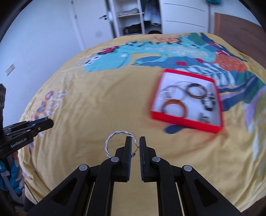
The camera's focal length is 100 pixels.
Prompt: Which is more close to camera, the red box at pixel (x=184, y=120) or the spot at (x=149, y=53)?
Response: the red box at pixel (x=184, y=120)

Prompt: The spot at (x=149, y=53) is how far from the spot at (x=160, y=101)? Round it.
Response: 41 cm

Prompt: the depth at the spot at (x=209, y=148)? Round it.
Response: 19 cm

Prompt: Figure out whether the spot at (x=110, y=160) or the spot at (x=122, y=87) is nearer the camera.
Response: the spot at (x=110, y=160)

Prompt: I want to know how far the spot at (x=160, y=101) is from the camera. Round it.
Response: 30 cm

Prompt: What is the depth value of the spot at (x=156, y=128)? Round it.
Response: 25 cm

Prompt: From the camera, how far is the spot at (x=93, y=153)? Round it.
Response: 24 cm

